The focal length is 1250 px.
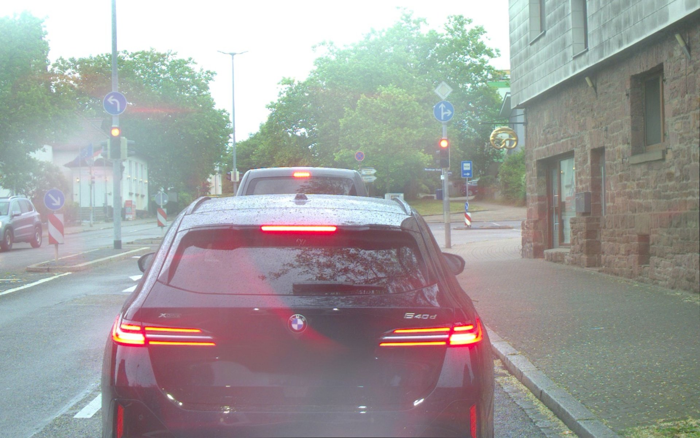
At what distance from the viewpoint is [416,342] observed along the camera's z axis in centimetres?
536

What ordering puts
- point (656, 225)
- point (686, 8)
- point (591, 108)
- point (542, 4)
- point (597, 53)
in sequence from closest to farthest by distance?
point (686, 8), point (656, 225), point (597, 53), point (591, 108), point (542, 4)

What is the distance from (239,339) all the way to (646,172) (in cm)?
1442

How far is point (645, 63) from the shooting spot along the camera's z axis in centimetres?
1866

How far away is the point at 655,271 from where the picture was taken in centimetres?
1807

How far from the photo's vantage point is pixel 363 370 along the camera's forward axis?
5.28 metres

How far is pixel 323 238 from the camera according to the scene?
5.61m

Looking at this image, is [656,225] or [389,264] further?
[656,225]

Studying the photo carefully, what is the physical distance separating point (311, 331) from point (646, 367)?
564cm

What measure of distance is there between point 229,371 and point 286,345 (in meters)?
0.27

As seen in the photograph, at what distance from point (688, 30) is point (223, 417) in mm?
12923

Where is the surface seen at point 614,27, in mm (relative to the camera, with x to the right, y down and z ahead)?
(4166, -2901, 19518)

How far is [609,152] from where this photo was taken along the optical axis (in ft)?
70.5

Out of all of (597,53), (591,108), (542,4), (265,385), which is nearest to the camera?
(265,385)

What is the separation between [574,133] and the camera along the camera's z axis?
2354cm

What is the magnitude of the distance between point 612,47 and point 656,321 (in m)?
7.03

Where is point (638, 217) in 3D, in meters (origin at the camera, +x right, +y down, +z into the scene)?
(4.39, 0.04, 18.86)

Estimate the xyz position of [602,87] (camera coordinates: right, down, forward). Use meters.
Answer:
(4.29, -2.13, 21.05)

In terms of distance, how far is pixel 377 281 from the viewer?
5266 millimetres

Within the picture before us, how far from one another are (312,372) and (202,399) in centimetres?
48

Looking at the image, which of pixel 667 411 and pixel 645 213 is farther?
pixel 645 213

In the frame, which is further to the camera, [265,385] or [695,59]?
[695,59]

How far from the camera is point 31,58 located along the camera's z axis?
62.2 metres
